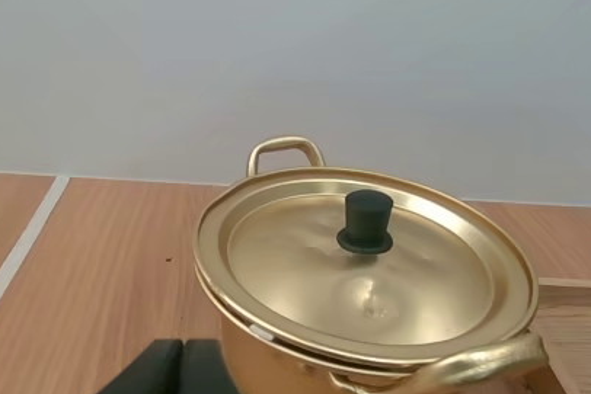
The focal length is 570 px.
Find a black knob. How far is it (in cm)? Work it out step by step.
Position in the image: (367, 237)
Edges: (364, 189), (364, 253)
Apparent size = 253 - 189 = 64 px
Real size: about 3.1 cm
Depth = focal length * real size / apparent size = 570 * 3.1 / 64 = 27.6 cm
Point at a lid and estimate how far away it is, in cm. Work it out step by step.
Position in the image: (370, 268)
Edges: (208, 206), (520, 329)
Apparent size = sqrt((520 - 208)^2 + (329 - 206)^2) = 335 px
Real size: about 16.4 cm
Depth = focal length * real size / apparent size = 570 * 16.4 / 335 = 27.9 cm
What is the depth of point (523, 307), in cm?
25.7
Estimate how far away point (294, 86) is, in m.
0.46
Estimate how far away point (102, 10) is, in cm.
42.7
